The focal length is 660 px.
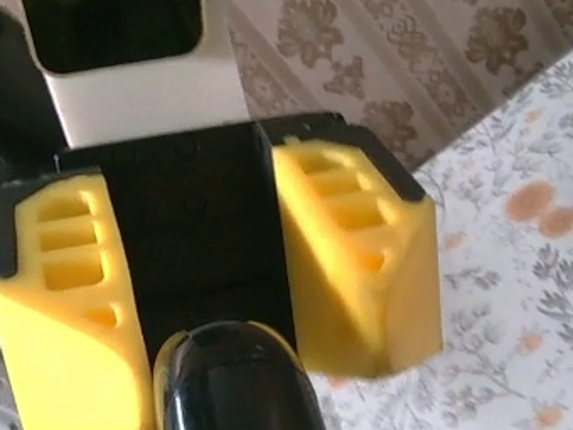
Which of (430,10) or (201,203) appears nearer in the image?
(201,203)

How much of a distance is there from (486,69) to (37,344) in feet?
2.26

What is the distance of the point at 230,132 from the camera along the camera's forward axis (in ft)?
0.56

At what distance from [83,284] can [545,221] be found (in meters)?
0.45

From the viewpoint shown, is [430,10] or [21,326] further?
[430,10]

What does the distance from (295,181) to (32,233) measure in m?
0.06

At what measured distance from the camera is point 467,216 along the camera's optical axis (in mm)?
569

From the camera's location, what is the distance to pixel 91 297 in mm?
109

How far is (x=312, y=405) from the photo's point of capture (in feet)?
0.26

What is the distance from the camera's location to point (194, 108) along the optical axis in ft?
0.58

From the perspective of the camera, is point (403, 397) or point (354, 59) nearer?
point (403, 397)

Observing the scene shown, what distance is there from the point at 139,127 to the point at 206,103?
1.9 centimetres

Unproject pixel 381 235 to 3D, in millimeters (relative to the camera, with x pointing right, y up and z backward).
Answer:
(18, -4, -125)

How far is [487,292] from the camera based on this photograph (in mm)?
494

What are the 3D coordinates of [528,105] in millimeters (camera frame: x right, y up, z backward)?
(219, 98, -619)

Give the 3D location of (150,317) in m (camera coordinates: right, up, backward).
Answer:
(-0.034, -0.026, -0.161)

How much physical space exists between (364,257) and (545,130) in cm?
51.0

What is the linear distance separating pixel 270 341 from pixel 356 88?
0.65 m

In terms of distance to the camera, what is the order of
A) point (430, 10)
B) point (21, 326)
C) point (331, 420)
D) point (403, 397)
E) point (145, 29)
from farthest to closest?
point (430, 10), point (331, 420), point (403, 397), point (145, 29), point (21, 326)

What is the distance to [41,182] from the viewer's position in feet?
0.47

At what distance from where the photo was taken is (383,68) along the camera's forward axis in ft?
2.31

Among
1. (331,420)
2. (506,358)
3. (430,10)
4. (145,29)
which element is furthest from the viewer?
(430,10)

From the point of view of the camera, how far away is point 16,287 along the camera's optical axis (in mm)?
108
